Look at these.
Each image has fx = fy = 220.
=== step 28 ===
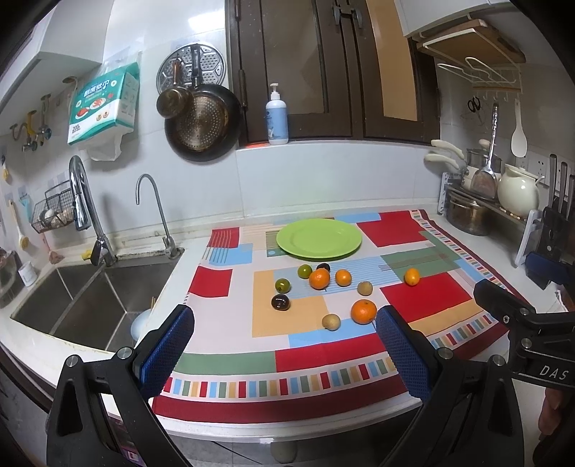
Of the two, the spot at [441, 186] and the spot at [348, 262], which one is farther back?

The spot at [441, 186].

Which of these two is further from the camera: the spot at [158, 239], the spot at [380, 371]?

The spot at [158, 239].

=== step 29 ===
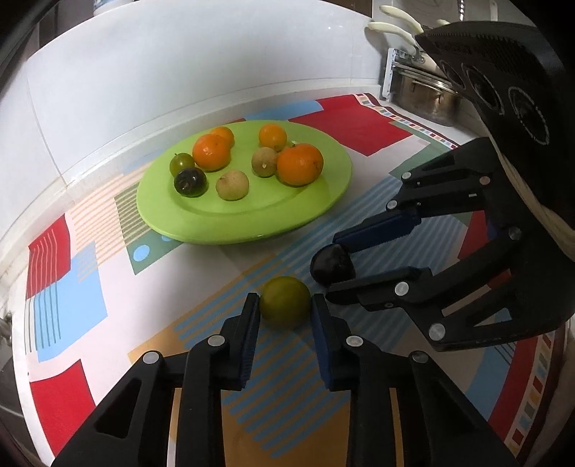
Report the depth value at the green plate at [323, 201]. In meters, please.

0.163 metres.

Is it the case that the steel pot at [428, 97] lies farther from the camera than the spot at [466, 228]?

Yes.

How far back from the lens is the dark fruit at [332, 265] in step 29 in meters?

0.123 metres.

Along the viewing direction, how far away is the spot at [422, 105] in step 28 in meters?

0.580 metres.

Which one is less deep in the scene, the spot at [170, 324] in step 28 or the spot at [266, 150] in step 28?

The spot at [170, 324] in step 28.

